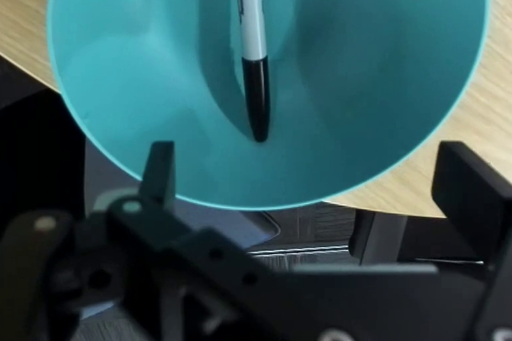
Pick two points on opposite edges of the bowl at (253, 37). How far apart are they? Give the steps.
True size ≈ 15.7 cm
Opposite edges: (48, 37), (485, 37)
Apparent size = 485 − 48 = 437 px
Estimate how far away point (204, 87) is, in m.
0.230
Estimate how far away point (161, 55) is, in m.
0.214
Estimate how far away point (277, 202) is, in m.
0.212
